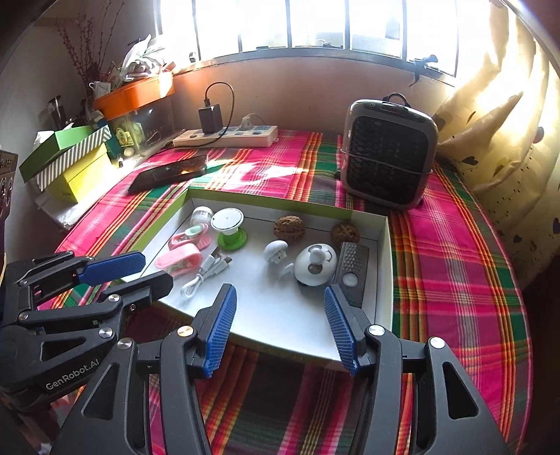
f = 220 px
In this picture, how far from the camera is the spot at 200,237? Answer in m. Depth: 0.216 m.
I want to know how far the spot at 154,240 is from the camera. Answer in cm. The spot at 154,240 sits about 21.3 cm away.
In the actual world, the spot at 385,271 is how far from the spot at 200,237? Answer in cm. ~18.2 cm
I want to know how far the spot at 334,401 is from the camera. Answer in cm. It's roughly 11.8 cm from the lens.
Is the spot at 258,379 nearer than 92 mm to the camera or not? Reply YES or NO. NO
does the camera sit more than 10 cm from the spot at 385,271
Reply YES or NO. YES
